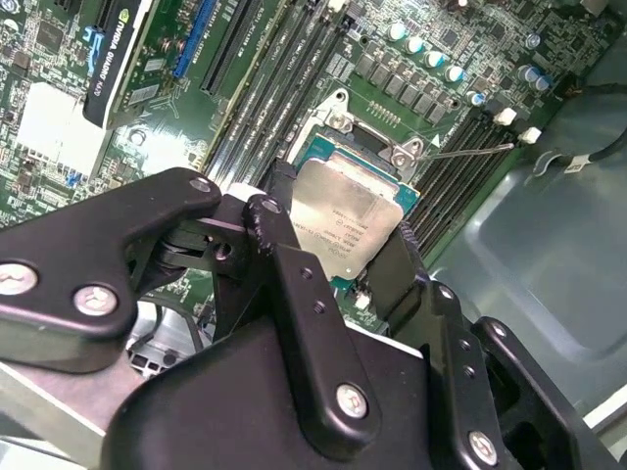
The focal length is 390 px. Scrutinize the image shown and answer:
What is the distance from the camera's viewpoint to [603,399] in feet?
0.437

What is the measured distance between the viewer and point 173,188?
0.099 meters

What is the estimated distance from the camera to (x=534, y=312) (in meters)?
0.188

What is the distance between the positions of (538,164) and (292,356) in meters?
0.224

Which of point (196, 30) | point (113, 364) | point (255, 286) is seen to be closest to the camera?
point (113, 364)

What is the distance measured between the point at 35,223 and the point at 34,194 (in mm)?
226

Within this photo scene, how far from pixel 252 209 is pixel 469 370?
0.068 m

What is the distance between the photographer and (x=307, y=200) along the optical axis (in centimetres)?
14.3

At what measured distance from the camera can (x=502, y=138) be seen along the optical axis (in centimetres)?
23.8

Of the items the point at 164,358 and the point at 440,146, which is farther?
the point at 164,358

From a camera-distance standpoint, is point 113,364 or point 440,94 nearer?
point 113,364

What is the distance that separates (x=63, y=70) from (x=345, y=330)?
234mm

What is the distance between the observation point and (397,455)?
6.7 centimetres

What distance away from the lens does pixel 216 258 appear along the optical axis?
107 mm

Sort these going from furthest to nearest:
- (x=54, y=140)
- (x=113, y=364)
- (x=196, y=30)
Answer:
1. (x=54, y=140)
2. (x=196, y=30)
3. (x=113, y=364)

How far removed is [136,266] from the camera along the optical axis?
0.290 ft

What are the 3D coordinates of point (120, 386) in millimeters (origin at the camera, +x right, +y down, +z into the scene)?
(-31, 25, 62)

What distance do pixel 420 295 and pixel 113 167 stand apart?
208mm

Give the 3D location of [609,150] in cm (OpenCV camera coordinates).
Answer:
(14.9, -4.1, 19.1)

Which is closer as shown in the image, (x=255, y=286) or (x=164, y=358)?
(x=255, y=286)

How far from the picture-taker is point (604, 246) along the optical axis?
173 millimetres

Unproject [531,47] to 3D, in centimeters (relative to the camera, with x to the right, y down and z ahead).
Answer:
(12.6, -10.6, 22.0)
